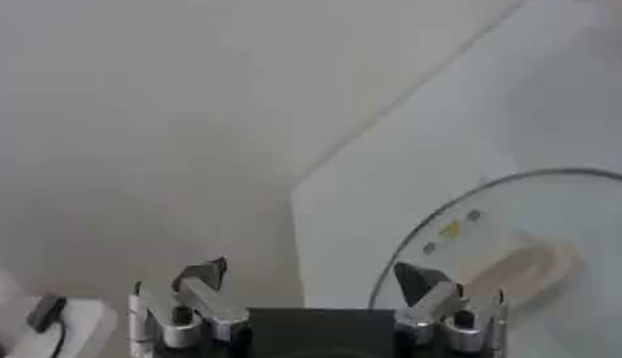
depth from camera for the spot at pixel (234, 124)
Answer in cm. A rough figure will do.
It's 71 centimetres away.
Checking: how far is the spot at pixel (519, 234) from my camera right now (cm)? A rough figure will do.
Close to 39 centimetres.
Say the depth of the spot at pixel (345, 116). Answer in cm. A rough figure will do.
It's roughly 72 centimetres from the lens.
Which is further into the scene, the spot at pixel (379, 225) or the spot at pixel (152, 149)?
The spot at pixel (152, 149) is deeper.
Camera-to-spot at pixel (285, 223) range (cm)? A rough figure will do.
It's about 82 centimetres away.
